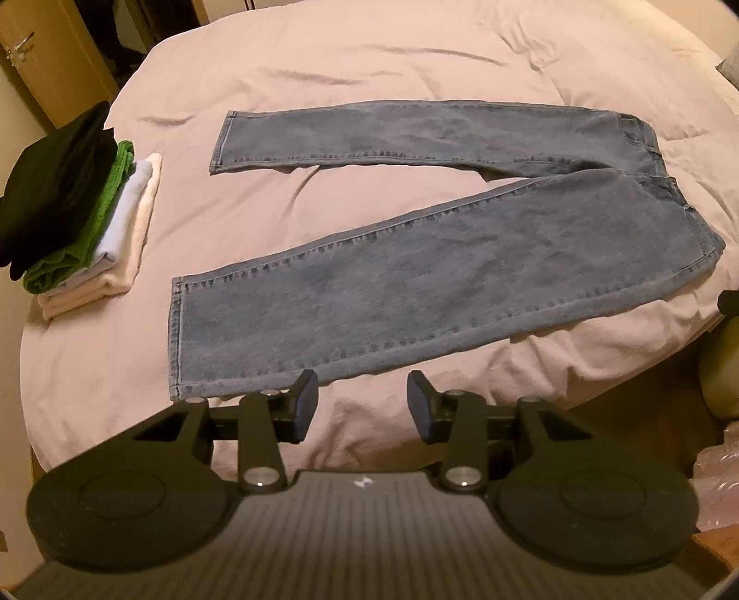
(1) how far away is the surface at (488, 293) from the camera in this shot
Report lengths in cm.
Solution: 39.0
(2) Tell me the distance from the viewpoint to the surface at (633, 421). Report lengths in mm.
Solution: 809
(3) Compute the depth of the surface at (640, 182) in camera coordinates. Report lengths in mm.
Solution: 442
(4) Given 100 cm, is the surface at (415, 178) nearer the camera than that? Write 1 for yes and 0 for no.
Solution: 1
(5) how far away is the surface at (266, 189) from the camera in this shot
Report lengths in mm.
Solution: 500
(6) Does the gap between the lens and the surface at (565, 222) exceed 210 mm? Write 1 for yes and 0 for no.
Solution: 1
